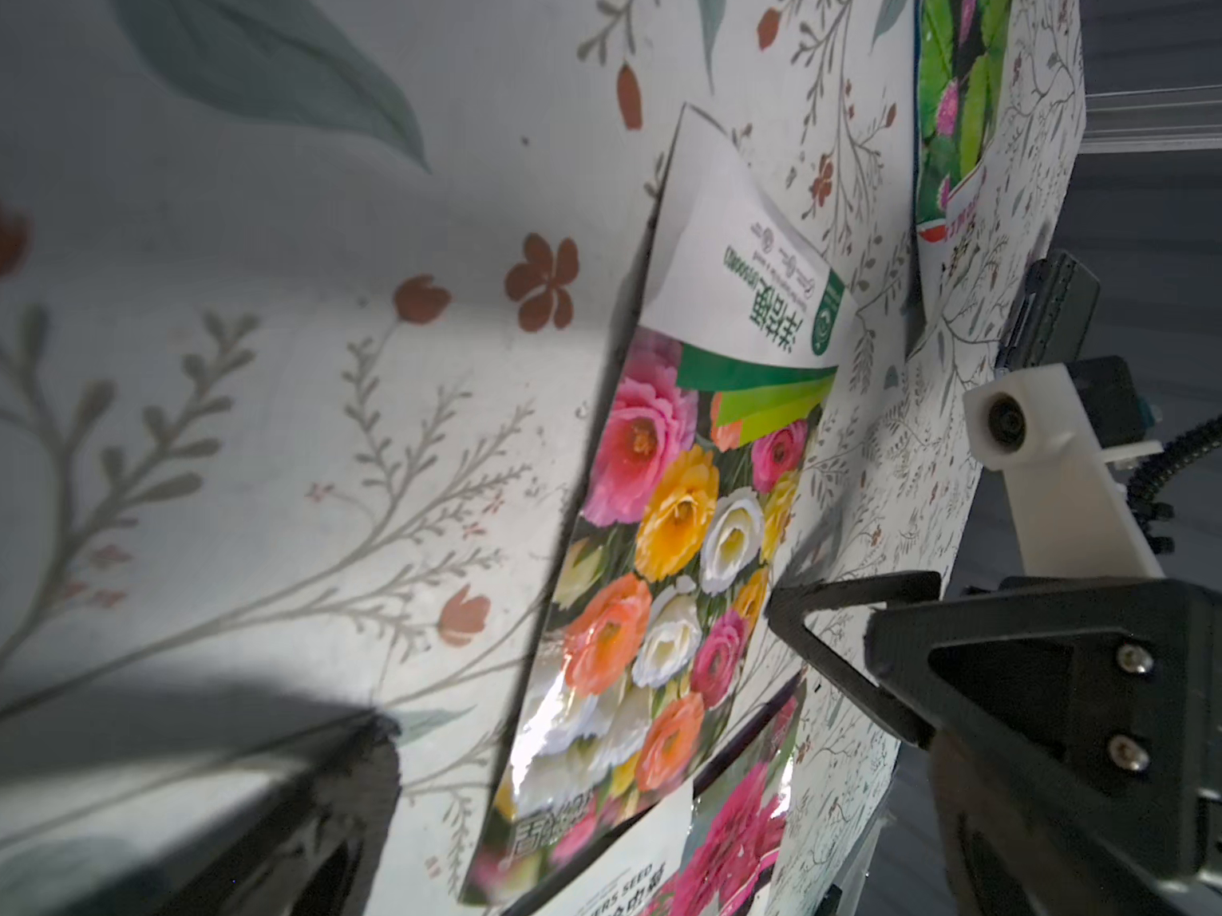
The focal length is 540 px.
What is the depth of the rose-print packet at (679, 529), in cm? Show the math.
True span ~ 18.0 cm
Edges: (590, 845), (772, 203)
Span in the image = sqrt((772 - 590)**2 + (845 - 203)**2) = 667 px
Depth = focal length * true span / span in the image = 540 * 18.0 / 667 = 14.6 cm
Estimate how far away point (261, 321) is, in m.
0.067
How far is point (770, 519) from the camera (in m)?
0.195
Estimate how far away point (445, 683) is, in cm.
10.4
